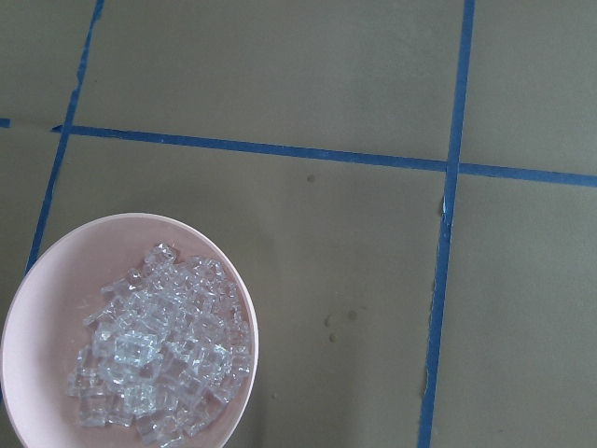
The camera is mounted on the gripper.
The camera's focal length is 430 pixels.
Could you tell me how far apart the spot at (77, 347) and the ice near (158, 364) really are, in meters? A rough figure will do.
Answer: 0.09 meters
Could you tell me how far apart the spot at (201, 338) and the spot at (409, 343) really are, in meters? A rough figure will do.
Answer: 0.18 meters
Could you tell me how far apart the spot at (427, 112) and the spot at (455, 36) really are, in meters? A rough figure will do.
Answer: 0.08 meters
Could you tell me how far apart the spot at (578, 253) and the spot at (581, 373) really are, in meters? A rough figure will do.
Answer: 0.10 meters
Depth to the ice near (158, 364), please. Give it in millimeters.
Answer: I'd say 361 millimeters.
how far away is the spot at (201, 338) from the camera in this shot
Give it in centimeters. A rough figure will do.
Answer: 37 centimeters from the camera.
